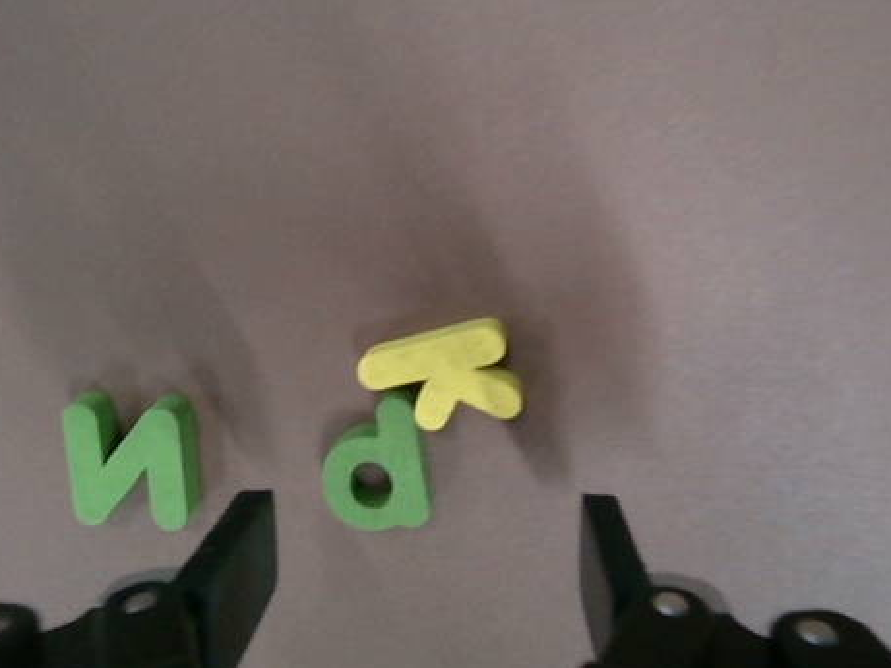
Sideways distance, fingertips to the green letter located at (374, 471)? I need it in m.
0.013 metres left.

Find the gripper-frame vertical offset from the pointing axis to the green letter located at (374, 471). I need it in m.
0.013 metres up.

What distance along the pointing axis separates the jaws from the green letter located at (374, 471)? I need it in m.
0.016 metres.

